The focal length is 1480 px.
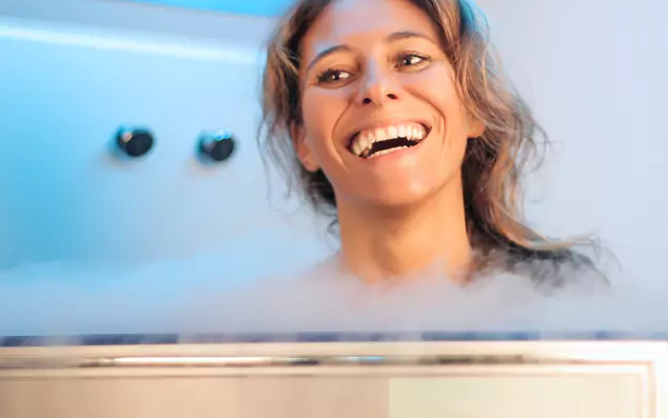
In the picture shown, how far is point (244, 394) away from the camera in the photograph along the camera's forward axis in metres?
1.23

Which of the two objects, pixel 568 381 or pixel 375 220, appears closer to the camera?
pixel 568 381

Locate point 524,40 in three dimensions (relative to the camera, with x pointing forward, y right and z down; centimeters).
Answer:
(254, 33, -29)

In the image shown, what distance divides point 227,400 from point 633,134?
140 cm

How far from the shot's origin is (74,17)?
74.6 inches

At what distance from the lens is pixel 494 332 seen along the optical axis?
4.03 ft

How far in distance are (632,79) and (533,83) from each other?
169mm

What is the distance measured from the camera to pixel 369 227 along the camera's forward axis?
5.43ft

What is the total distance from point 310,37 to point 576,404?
640mm

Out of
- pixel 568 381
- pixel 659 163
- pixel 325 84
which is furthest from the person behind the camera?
pixel 659 163

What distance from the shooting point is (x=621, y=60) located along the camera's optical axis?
8.16ft

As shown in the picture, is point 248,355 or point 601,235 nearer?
point 248,355

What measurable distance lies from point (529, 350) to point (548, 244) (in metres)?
0.58

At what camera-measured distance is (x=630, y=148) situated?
2476 millimetres

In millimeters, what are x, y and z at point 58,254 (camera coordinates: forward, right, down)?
(1897, -353, 58)

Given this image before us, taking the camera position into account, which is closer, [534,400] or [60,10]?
[534,400]

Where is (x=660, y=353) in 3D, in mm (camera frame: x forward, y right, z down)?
(1189, 262, 116)

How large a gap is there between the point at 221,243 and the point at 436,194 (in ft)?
1.65

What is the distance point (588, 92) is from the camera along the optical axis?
251cm

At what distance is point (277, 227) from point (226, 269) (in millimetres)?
283

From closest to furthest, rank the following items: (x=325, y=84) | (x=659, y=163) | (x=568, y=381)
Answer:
1. (x=568, y=381)
2. (x=325, y=84)
3. (x=659, y=163)

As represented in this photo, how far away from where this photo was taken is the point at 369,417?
3.95 ft

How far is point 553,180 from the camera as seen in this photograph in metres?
2.51
